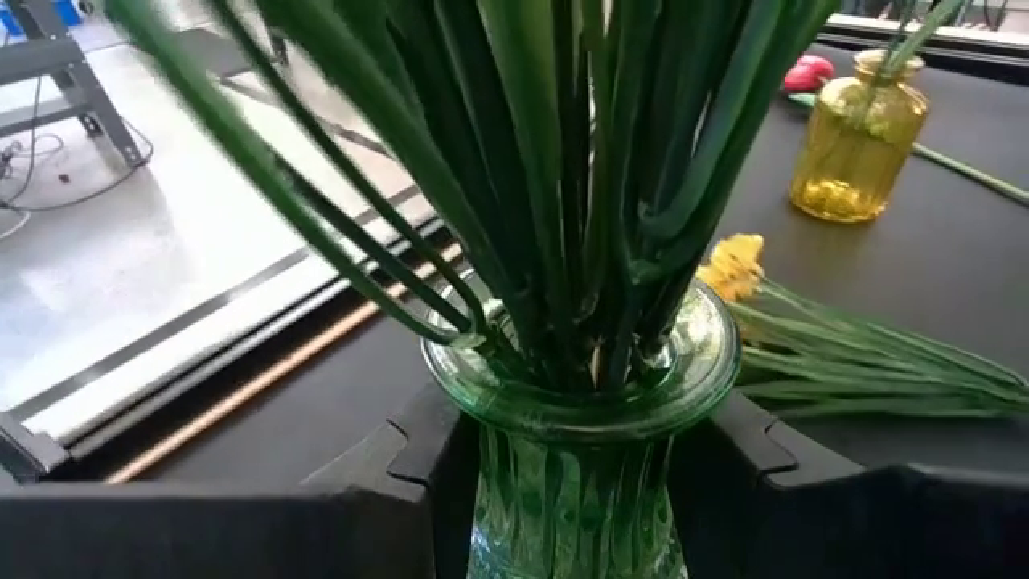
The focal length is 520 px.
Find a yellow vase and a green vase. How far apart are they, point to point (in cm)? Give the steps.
Yellow vase: at (870, 113), depth ≈ 31.1 cm
Green vase: at (573, 507), depth ≈ 8.2 cm
Offset in the image plane ≈ 24.9 cm
Depth offset = 31.1 - 8.2 = 22.9 cm
Total distance = √(offset in the image plane² + depth offset²) = √(24.9² + 22.9²) = 33.8 cm
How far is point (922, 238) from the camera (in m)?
0.330
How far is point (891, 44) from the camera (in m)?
0.300
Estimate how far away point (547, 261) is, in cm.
6.4
